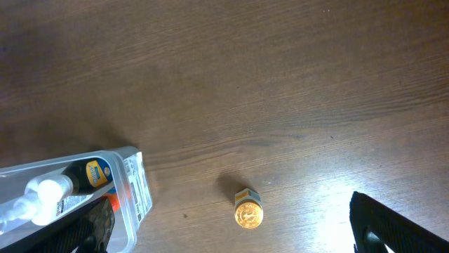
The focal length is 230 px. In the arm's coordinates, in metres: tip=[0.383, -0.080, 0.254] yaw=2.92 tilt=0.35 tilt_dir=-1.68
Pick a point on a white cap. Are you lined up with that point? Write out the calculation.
White cap: pixel (55, 190)
Where the gripper would land: (230, 135)
Gap right in the picture ~ -0.198 m
Gap up in the picture ~ -0.051 m
Picture right, in the arm's axes = (cos(yaw), sin(yaw)) = (cos(2.92), sin(2.92)) = (-0.976, 0.220)
Picture up, in the arm's axes = (-sin(yaw), cos(yaw)) = (-0.220, -0.976)
Move = gap right * picture right + gap up * picture up = -0.198 * (-0.976, 0.220) + (-0.051) * (-0.220, -0.976) = (0.204, 0.006) m
New position = tip + move = (0.383, -0.080) + (0.204, 0.006) = (0.587, -0.074) m
Length of the move = sqrt(0.204**2 + 0.006**2) = 0.204 m
Lined up (within 0.02 m)? 0.204 >= 0.02, so no
